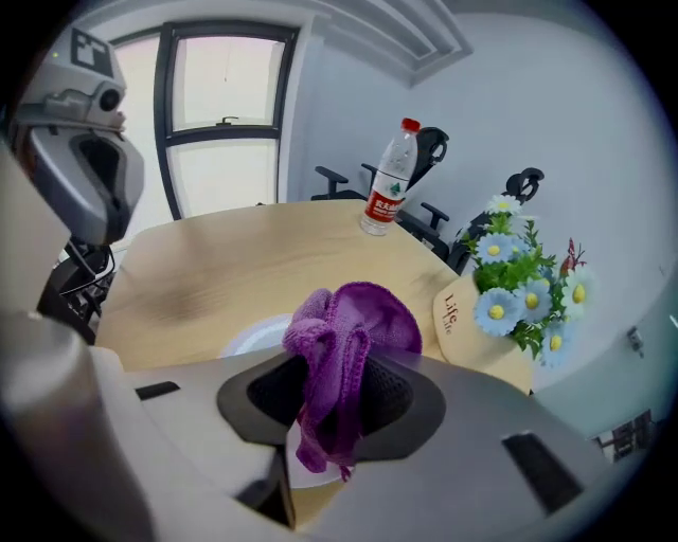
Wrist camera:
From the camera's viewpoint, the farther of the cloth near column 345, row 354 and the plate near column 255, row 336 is the plate.
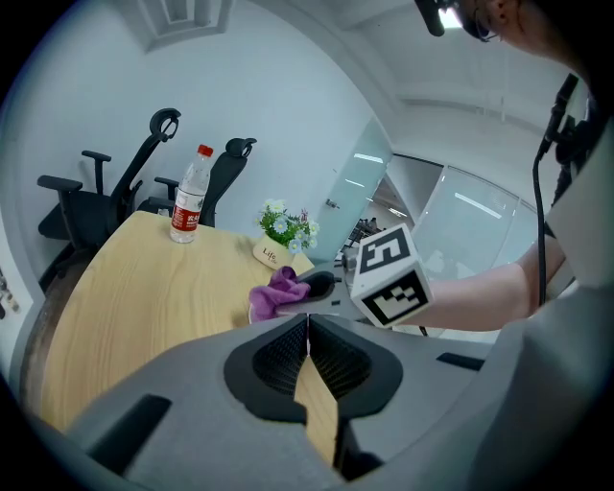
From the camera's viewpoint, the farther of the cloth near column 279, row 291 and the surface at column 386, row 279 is the cloth near column 279, row 291.
